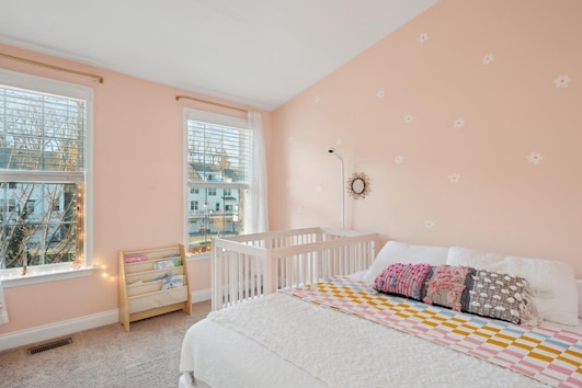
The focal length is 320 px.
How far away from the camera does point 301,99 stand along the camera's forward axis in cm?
364

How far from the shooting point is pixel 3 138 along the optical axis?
7.55 ft

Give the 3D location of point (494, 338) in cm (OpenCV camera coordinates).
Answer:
(87, 62, 139)

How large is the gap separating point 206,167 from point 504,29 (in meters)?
2.83

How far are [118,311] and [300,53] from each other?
2.90 m

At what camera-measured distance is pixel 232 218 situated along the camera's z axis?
3706mm

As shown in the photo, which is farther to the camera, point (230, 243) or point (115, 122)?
point (115, 122)

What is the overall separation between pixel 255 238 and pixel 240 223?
1015mm

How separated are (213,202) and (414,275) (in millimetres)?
2307

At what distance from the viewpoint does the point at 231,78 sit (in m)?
3.18

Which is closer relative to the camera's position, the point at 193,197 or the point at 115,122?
the point at 115,122

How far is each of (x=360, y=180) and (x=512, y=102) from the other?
1.30m

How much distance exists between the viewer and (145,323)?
2.78 m

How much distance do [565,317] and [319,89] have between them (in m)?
2.74

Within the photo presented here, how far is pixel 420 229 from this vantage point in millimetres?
2678

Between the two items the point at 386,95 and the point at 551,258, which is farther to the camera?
the point at 386,95

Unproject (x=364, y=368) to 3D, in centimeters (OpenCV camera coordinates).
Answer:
(25, 61, 111)

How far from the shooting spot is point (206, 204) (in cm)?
348

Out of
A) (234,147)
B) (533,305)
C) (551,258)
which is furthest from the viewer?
(234,147)

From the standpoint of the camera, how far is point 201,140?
3.42 metres

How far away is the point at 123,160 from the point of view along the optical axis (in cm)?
285

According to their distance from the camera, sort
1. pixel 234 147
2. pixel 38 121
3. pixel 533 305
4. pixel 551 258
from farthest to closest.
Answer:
1. pixel 234 147
2. pixel 38 121
3. pixel 551 258
4. pixel 533 305

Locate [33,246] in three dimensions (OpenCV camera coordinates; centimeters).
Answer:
(-207, 42, 246)
